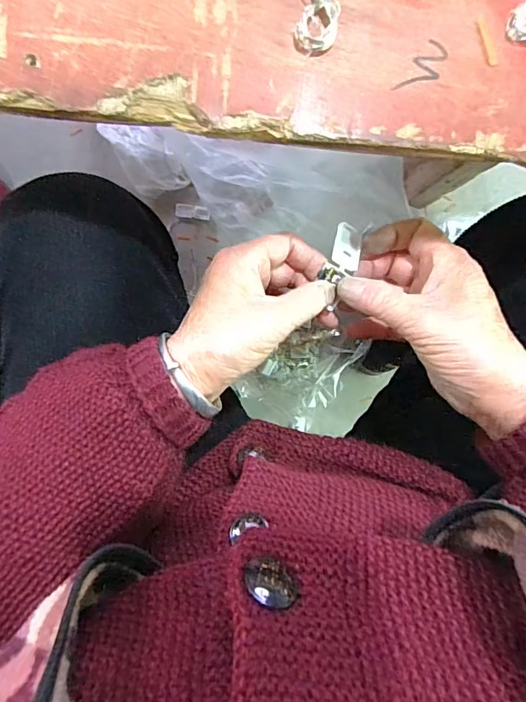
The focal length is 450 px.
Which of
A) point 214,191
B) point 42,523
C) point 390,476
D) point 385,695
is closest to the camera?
point 385,695

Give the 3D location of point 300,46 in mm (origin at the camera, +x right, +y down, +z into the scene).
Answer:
(17, -140, 202)

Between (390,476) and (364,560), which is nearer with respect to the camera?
(364,560)

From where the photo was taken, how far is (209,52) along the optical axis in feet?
0.659

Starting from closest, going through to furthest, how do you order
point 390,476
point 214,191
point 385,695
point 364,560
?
point 385,695
point 364,560
point 390,476
point 214,191

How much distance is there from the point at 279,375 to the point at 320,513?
17.69 inches

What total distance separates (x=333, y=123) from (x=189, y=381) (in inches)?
5.80

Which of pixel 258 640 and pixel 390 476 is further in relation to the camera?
pixel 390 476

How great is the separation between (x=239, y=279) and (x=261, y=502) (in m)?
0.125

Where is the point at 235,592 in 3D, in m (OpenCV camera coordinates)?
(-0.010, 0.087, 0.167)

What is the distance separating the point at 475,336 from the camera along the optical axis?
0.256m

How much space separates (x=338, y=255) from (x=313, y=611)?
0.198 m

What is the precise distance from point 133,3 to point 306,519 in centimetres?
26.7

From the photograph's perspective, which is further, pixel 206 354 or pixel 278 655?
pixel 206 354

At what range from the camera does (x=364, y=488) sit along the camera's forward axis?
0.893 feet

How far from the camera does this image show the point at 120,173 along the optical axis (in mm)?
689

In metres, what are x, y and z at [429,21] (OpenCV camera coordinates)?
(0.077, -0.153, 0.207)

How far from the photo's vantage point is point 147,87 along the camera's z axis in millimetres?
199

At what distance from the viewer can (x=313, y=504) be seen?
10.06 inches

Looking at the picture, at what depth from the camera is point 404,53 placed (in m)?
0.207

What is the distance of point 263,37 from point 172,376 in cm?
17.1

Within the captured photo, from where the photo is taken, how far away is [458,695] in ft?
0.479

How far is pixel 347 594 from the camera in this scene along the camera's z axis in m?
0.179
